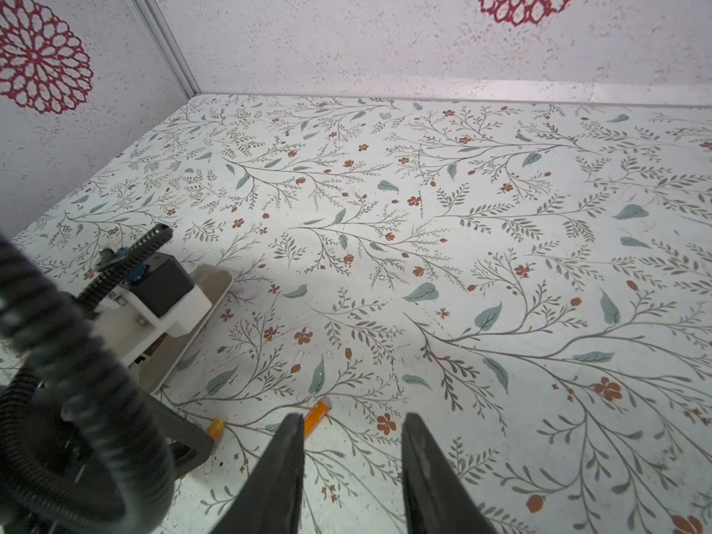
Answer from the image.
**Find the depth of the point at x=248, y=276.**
about 34.5 cm

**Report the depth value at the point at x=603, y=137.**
about 37.5 cm

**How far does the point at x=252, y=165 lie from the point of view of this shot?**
about 48.2 cm

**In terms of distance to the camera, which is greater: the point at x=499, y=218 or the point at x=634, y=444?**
the point at x=499, y=218

